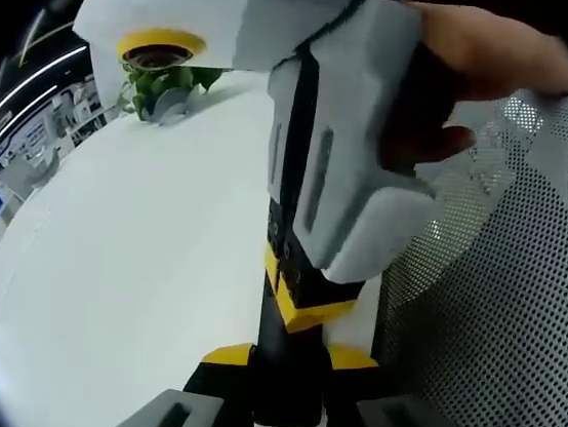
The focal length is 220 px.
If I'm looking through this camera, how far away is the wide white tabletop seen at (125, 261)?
16.9 cm.
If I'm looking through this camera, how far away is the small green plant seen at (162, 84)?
44.2 cm.
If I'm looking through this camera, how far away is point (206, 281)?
15.5 cm.
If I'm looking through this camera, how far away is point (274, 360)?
8.9 cm.
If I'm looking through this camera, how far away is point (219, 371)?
7.1 cm.
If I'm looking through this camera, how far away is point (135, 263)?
16.7 cm.
